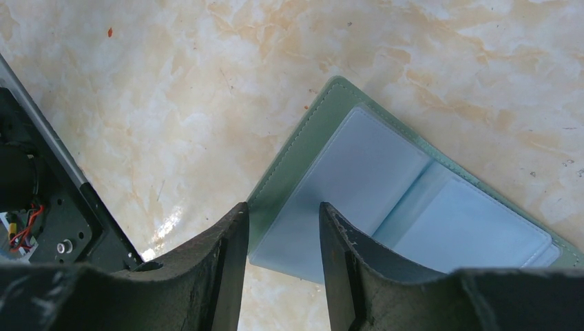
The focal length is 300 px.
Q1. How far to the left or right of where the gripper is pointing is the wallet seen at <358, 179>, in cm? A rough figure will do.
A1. Right: 4 cm.

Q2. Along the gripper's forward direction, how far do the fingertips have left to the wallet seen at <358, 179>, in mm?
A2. ~14 mm.

